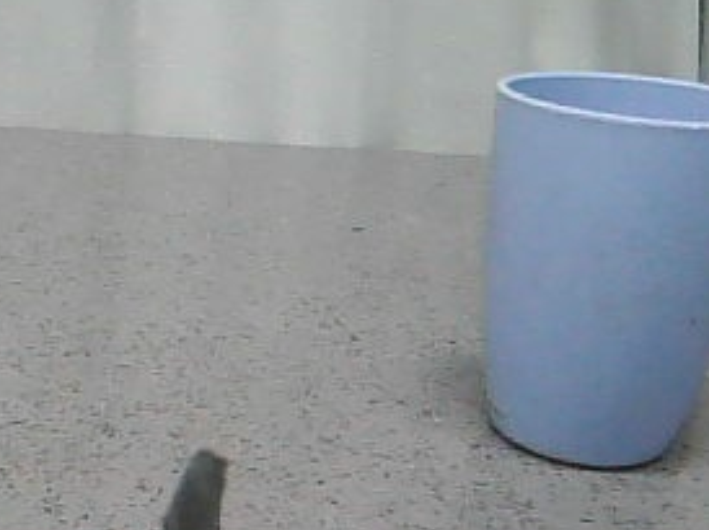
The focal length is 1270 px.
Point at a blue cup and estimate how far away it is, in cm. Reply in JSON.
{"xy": [627, 265], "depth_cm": 34.0}
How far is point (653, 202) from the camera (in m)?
0.33
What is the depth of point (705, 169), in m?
0.33
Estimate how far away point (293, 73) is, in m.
0.77
